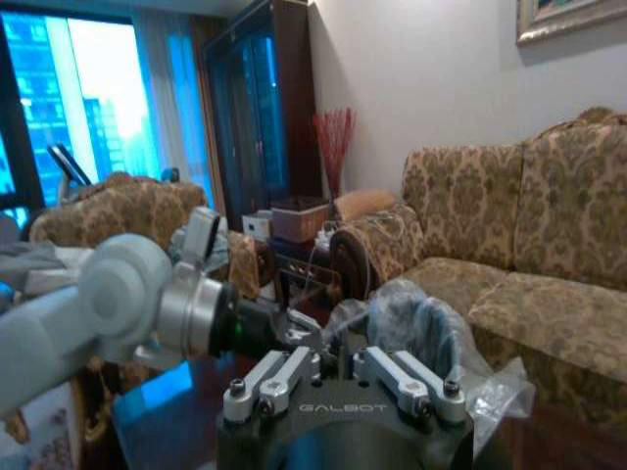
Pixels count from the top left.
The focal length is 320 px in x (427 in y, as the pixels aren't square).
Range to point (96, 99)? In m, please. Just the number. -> 3.445
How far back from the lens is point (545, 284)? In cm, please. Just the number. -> 148.5
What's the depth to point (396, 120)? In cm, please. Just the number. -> 249.4
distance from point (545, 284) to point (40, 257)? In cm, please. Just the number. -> 233.0
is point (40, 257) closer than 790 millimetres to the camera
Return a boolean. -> false
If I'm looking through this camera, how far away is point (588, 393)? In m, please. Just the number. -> 1.045
